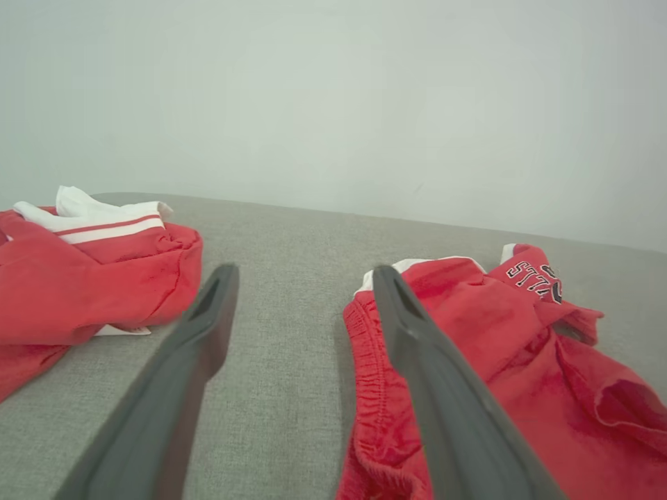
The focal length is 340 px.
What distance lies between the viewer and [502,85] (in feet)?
2.033

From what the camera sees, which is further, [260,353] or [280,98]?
[280,98]

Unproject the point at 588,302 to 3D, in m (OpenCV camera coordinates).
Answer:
(0.271, 0.056, 0.379)

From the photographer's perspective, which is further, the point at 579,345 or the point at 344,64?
the point at 344,64

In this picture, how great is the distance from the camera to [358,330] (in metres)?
0.230

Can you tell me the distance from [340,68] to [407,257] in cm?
36.7

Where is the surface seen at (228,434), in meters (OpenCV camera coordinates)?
(-0.062, 0.110, 0.187)

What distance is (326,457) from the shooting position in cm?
18.9

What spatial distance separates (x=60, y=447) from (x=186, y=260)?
14.2 centimetres

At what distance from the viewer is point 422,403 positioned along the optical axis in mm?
75

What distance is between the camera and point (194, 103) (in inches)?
22.01

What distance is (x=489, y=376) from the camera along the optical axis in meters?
0.223

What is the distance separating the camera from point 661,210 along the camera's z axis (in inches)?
30.82

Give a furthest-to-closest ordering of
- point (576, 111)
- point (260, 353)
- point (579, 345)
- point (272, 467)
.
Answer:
point (576, 111) → point (579, 345) → point (260, 353) → point (272, 467)

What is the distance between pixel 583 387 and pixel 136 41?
0.706m

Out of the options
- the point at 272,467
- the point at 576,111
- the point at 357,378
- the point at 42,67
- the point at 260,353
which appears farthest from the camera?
the point at 576,111

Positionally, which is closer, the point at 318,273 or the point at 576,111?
the point at 318,273

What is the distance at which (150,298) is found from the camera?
22.7cm

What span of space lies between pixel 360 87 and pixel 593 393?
53.1 centimetres

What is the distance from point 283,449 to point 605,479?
0.633 ft

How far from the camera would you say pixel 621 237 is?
0.804m

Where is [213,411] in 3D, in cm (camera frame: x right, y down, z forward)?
(-7.4, 10.0, 19.5)

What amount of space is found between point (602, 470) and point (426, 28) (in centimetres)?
60.7
